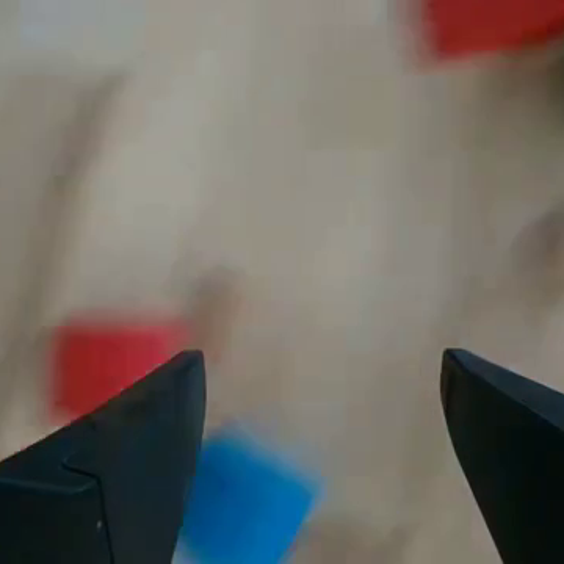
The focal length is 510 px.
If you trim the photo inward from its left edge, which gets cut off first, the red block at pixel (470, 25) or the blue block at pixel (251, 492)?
the blue block
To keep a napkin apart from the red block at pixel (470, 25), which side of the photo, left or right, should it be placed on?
left
